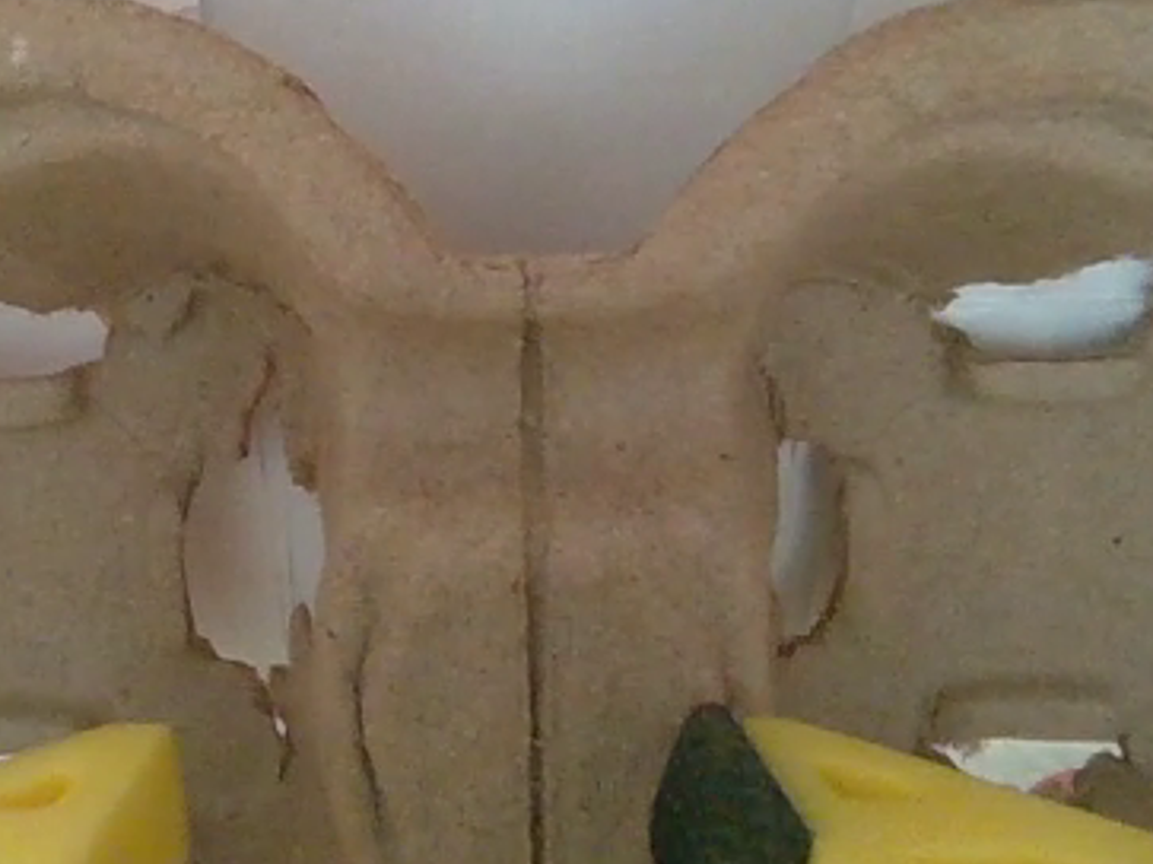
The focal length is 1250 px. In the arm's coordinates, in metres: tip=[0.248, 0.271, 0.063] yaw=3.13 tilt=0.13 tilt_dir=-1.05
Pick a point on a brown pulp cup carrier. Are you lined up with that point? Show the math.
Brown pulp cup carrier: pixel (4, 573)
Where the gripper would land: (445, 767)
Offset right in the picture ≈ -0.042 m
Offset up in the picture ≈ 0.005 m
Picture right, in the arm's axes = (cos(yaw), sin(yaw)) = (cos(3.13), sin(3.13)) = (-1.000, 0.012)
Picture up, in the arm's axes = (-sin(yaw), cos(yaw)) = (-0.012, -1.000)
Move = offset right × picture right + offset up × picture up = -0.042 × (-1.000, 0.012) + 0.005 × (-0.012, -1.000) = (0.042, -0.006) m
New position = tip + move = (0.248, 0.271) + (0.042, -0.006) = (0.290, 0.265) m
Length of the move = √(0.042² + (-0.006)²) = 0.042 m
Lined up (within 0.02 m)? 0.042 ≥ 0.02, so no
